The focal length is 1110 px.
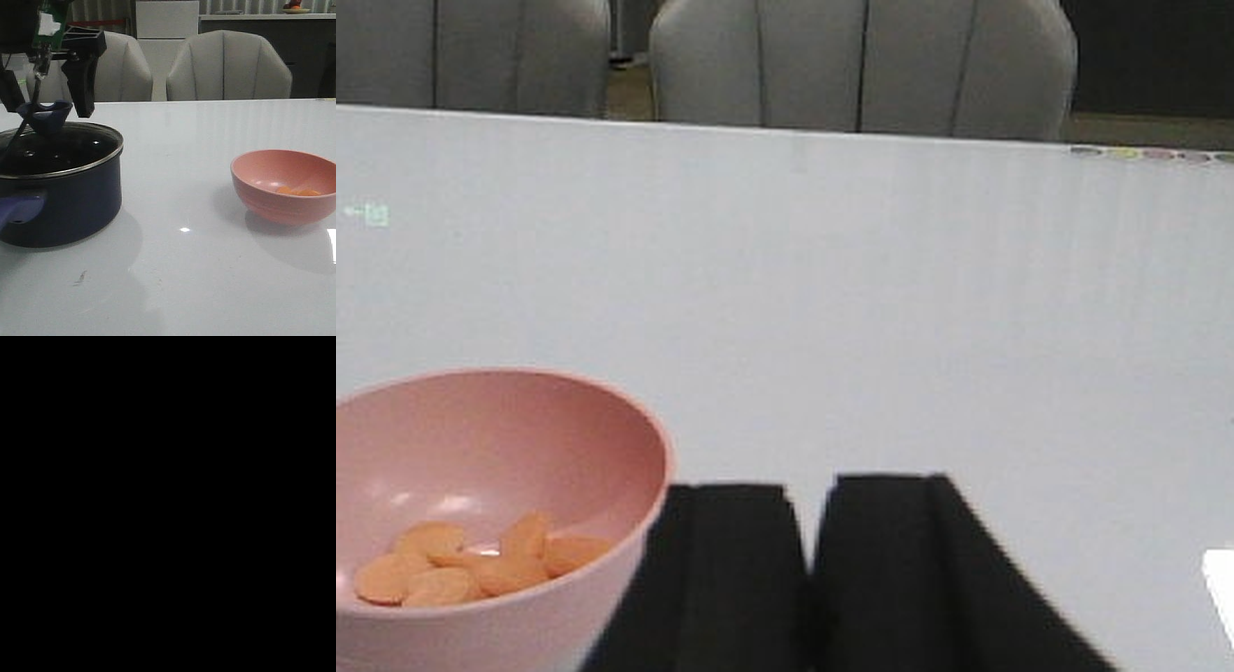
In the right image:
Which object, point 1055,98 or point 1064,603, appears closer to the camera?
point 1064,603

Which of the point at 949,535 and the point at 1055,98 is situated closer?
the point at 949,535

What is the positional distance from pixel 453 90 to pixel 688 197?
0.718 m

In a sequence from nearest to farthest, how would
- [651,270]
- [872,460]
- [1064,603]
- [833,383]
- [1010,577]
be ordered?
[1010,577]
[1064,603]
[872,460]
[833,383]
[651,270]

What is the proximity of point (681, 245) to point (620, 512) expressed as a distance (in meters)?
0.299

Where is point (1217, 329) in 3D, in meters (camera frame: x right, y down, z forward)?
(0.229, -0.004, 0.597)

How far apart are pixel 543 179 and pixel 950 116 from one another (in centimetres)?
61.7

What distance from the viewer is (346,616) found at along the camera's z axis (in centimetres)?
30.4

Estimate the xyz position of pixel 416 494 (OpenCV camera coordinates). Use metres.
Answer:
(-0.133, 0.057, 0.410)

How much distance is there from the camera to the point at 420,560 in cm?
39.4

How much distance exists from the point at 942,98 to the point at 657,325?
76.3 cm

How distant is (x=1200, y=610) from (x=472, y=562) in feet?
0.836

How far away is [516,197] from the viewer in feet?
2.427

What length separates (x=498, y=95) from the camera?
1.325m

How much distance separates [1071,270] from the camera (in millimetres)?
662

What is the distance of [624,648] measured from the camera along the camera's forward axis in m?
0.093

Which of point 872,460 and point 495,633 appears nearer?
point 495,633

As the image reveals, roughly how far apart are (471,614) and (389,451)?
0.397 feet

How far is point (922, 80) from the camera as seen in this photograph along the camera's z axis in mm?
1261

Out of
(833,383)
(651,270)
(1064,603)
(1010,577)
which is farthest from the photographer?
(651,270)

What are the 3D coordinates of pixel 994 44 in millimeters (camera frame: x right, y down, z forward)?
(229, -319, 1202)

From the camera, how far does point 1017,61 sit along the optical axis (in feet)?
3.877

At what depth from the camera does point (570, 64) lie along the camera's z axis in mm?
1236
